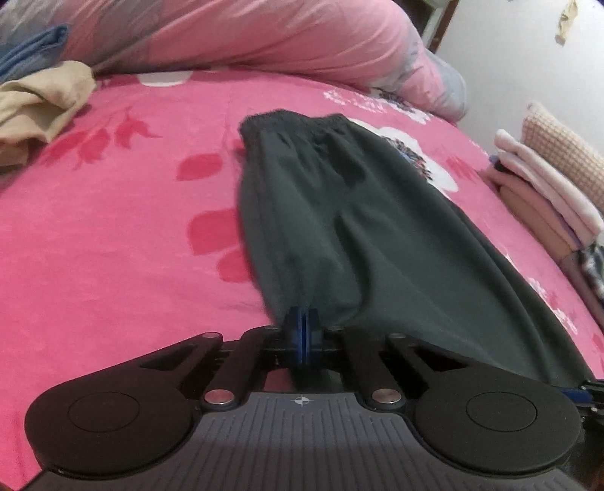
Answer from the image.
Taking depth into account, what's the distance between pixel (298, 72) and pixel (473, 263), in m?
Roughly 0.507 m
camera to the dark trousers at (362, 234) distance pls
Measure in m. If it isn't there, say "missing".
Roughly 0.192 m
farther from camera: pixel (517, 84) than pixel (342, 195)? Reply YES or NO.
YES
